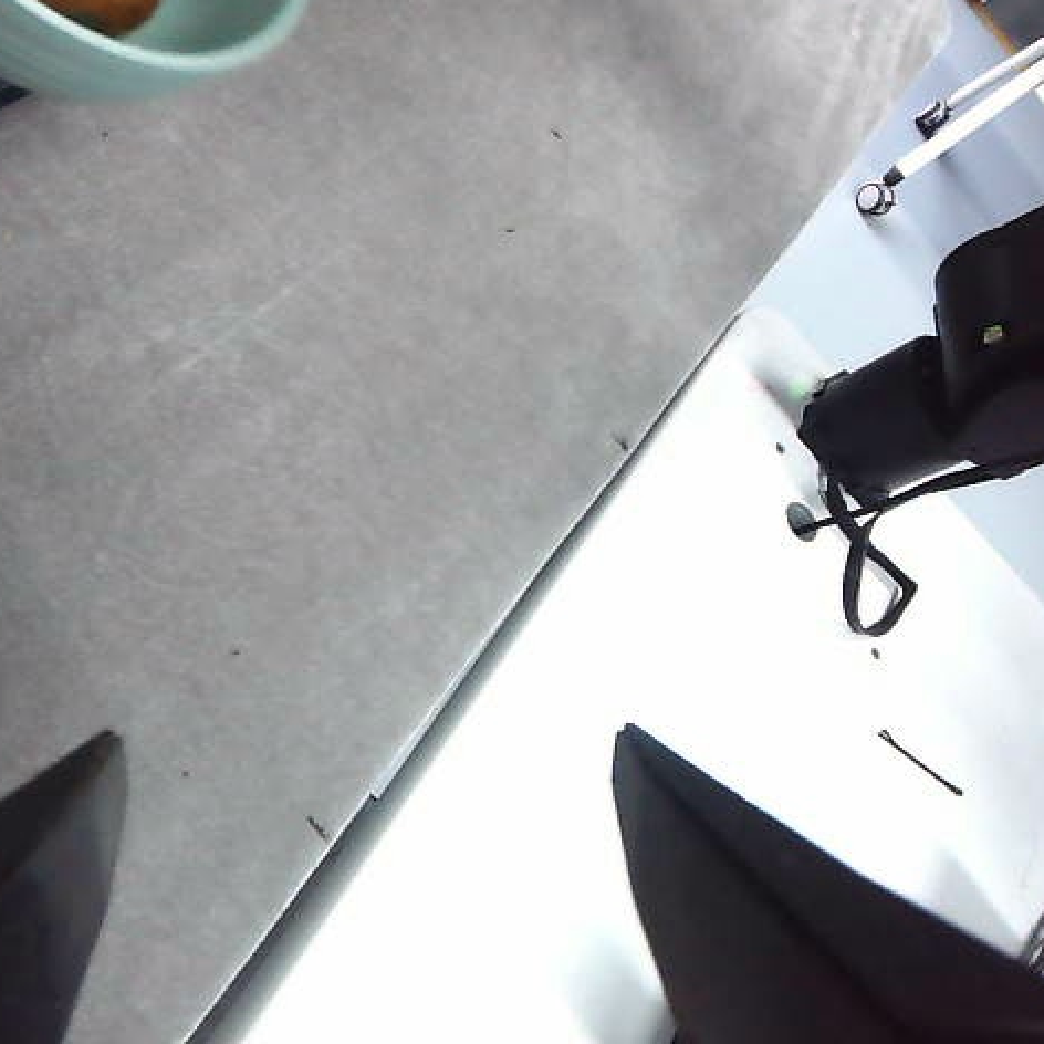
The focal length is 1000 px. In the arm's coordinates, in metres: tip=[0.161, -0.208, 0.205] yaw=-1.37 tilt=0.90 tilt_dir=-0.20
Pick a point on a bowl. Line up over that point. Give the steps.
Bowl: pixel (246, 32)
Where the gripper would land: (81, 895)
Offset right in the picture ≈ -0.001 m
Offset up in the picture ≈ 0.217 m
Picture right, in the arm's axes = (cos(yaw), sin(yaw)) = (cos(-1.37), sin(-1.37)) = (0.199, -0.980)
Picture up, in the arm's axes = (-sin(yaw), cos(yaw)) = (0.980, 0.199)
Move = offset right × picture right + offset up × picture up = -0.001 × (0.199, -0.980) + 0.217 × (0.980, 0.199) = (0.212, 0.044) m
New position = tip + move = (0.161, -0.208) + (0.212, 0.044) = (0.373, -0.164) m
Distance to move = √(0.212² + 0.044²) = 0.217 m
Lined up already (within 0.02 m)? 0.217 ≥ 0.02, so no
